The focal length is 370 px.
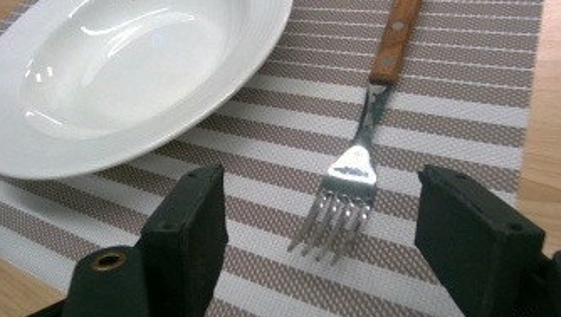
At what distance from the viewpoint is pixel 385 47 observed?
7.67 inches

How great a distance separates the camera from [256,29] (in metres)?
0.198

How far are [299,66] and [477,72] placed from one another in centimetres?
9.5

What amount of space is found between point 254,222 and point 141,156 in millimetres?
85

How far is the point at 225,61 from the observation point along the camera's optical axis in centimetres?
20.5

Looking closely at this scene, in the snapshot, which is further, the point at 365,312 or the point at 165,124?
the point at 165,124

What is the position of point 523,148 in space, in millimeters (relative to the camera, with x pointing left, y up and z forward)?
(-103, 4, 152)

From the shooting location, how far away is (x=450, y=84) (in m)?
0.180

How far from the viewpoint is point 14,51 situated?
0.252 metres

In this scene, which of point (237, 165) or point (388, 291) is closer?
point (388, 291)

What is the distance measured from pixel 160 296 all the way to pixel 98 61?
241mm

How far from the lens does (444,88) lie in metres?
0.180

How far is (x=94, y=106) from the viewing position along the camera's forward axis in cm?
23.5

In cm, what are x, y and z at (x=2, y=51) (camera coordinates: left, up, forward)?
(18.7, 7.2, 25.2)

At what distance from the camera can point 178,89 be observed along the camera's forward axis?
0.732 ft

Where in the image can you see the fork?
[351,175]

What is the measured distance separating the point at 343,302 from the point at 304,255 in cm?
2.4

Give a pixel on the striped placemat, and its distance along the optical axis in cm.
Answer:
(454, 96), 17.6 cm

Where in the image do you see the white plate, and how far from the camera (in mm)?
(42, 150), 187 mm

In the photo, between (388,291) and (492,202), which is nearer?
(492,202)
